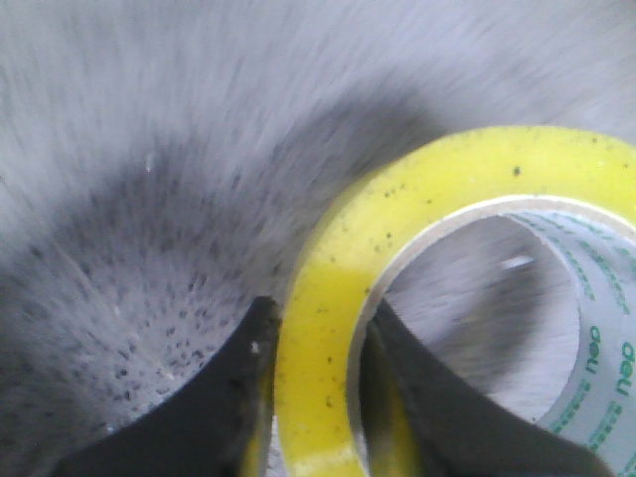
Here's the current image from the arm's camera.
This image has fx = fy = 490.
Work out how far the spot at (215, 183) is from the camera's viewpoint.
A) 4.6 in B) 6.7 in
B

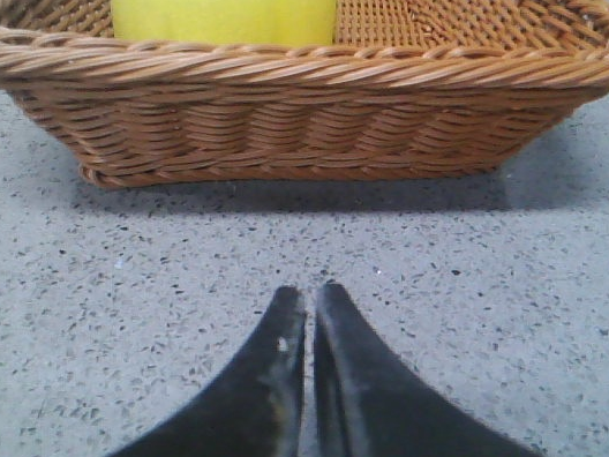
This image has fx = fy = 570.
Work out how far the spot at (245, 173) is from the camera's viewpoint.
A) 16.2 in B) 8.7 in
B

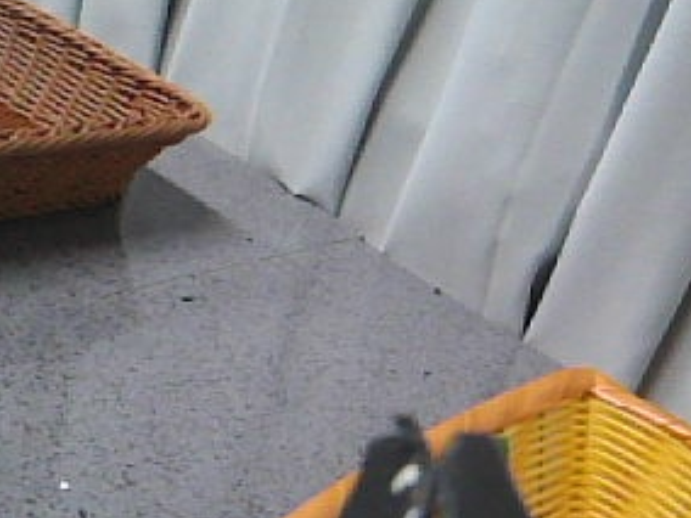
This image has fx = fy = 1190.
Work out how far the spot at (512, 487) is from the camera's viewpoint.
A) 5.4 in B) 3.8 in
B

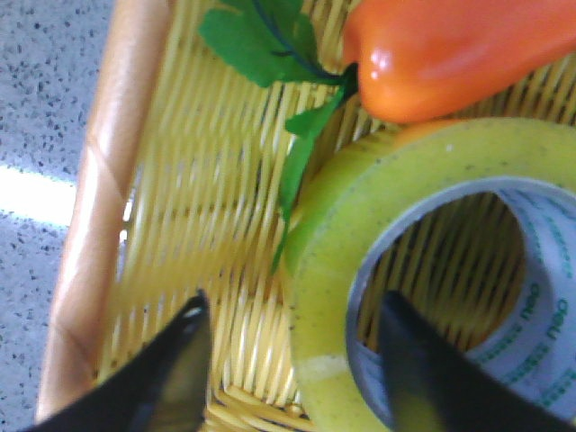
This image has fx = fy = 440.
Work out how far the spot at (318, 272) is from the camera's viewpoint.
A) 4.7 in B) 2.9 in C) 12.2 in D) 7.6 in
A

